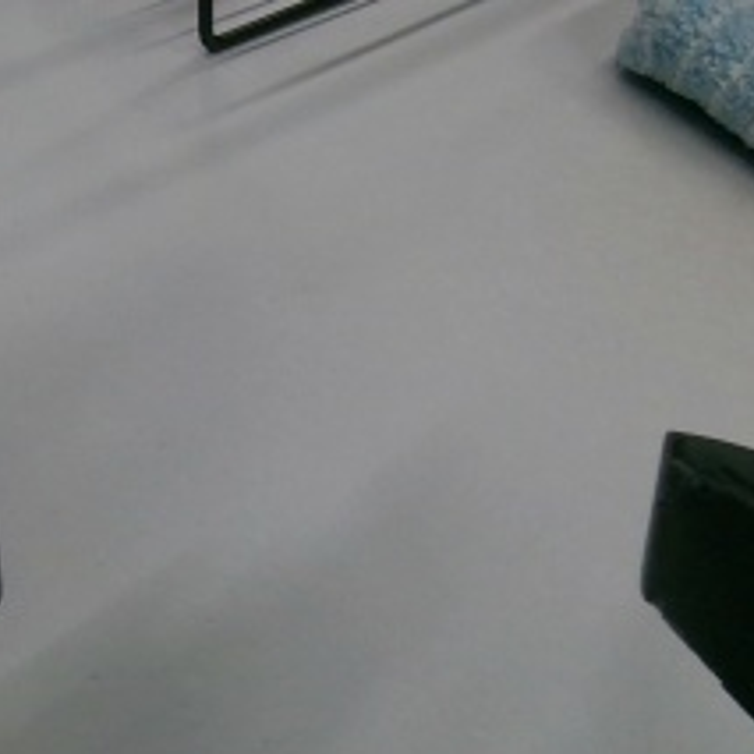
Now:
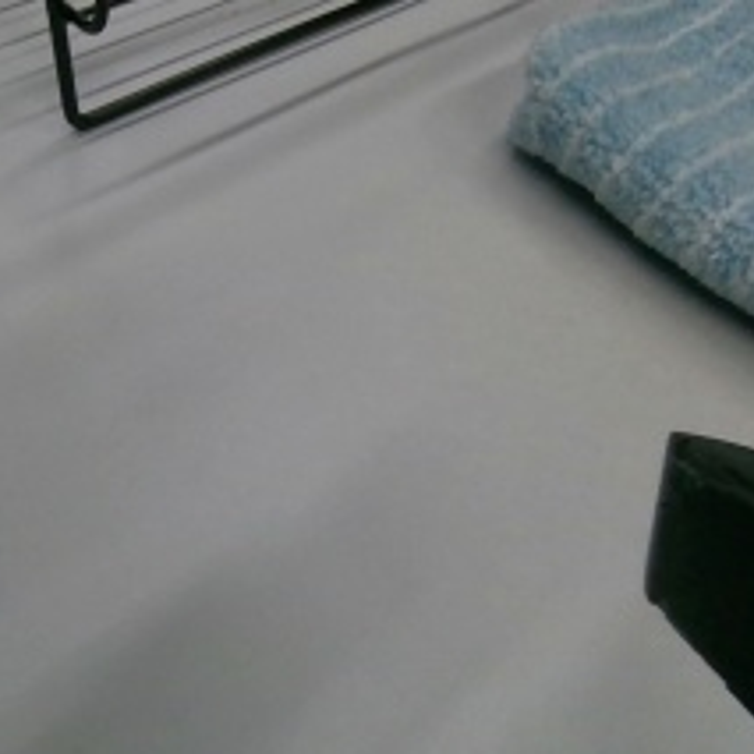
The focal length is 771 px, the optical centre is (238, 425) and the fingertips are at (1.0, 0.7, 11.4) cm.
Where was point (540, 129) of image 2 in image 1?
[654, 45]
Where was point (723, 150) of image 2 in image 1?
out of view
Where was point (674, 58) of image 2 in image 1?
out of view
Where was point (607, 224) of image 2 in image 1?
[718, 136]
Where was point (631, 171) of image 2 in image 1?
[750, 77]
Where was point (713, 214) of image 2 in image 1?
out of view
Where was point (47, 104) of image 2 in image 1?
[184, 27]
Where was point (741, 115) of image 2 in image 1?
out of view
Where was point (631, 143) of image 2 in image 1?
[749, 51]
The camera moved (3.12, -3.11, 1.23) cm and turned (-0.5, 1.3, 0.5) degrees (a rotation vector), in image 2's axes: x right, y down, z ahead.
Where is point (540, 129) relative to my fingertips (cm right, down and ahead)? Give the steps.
In image 1: (654, 45)
Lens distortion: small
With the camera's turn undone = (654, 45) rotated by (0.5, -1.3, -0.5) degrees = (630, 38)
Disparity in y = 38 − 129 = -91 px
Pixels from centre = 38 − 425 = -387 px
Depth = (focal length × move down − pixels from centre × move ahead) ÷ disparity = (771 × (-3.11) − (-387) × 1.23) ÷ (-91) = (-2397.81 − (-476.01)) ÷ (-91) = -1921.8 ÷ (-91) = 21.1 cm
Right of the camera = (x − centre x) × depth ÷ focal length = (540 − 238) × 21.1 ÷ 771 = 8.3 cm
Down from the camera = (y − centre y) × depth ÷ focal length = (129 − 425) × 21.1 ÷ 771 = -8.1 cm
Offset = (right, down, depth) − fingertips = (8.3, -8.1, 21.1) − (1.0, 0.7, 11.4) = (7.3, -8.8, 9.7) cm
Between the fingers? no
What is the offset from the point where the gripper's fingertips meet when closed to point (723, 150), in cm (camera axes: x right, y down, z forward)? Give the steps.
In image 1: out of view, so can't triangulate
Depth by eye ≈ 19.2 cm
Right of the camera = (x − centre x) × depth ÷ focal length = (723 − 238) × 19.2 ÷ 771 = 12.1 cm
Down from the camera = (y − centre y) × depth ÷ focal length = (150 − 425) × 19.2 ÷ 771 = -6.8 cm
Offset = (right, down, depth) − fingertips = (12.1, -6.8, 19.2) − (1.0, 0.7, 11.4) = (11.1, -7.5, 7.8) cm
Between the fingers? no
